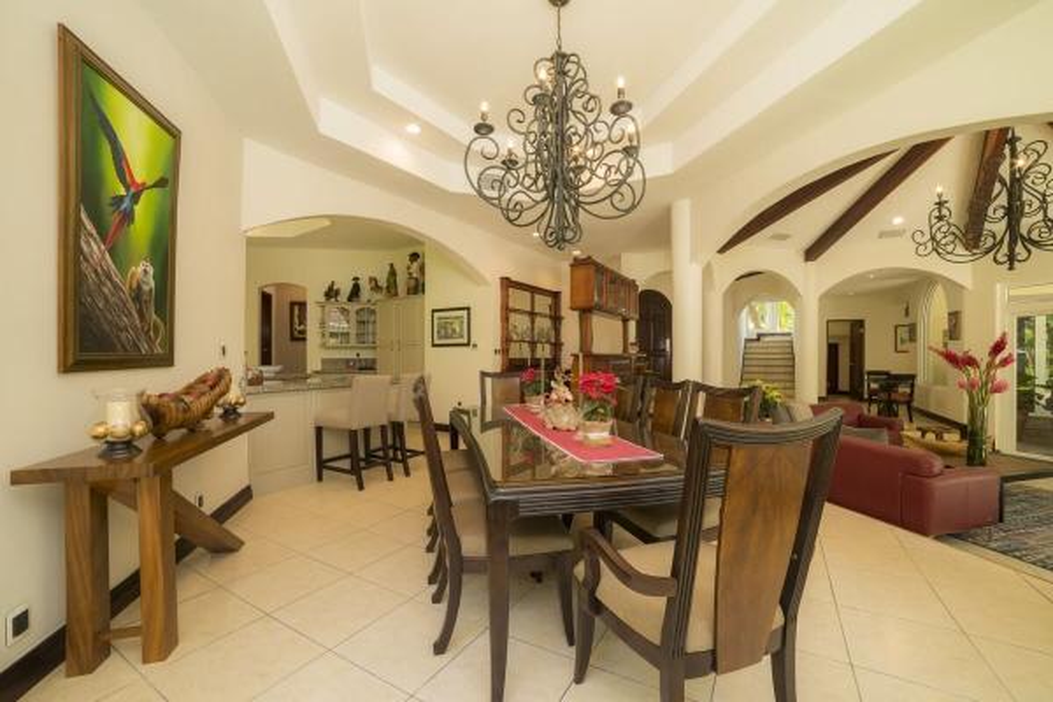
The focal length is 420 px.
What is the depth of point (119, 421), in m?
1.521
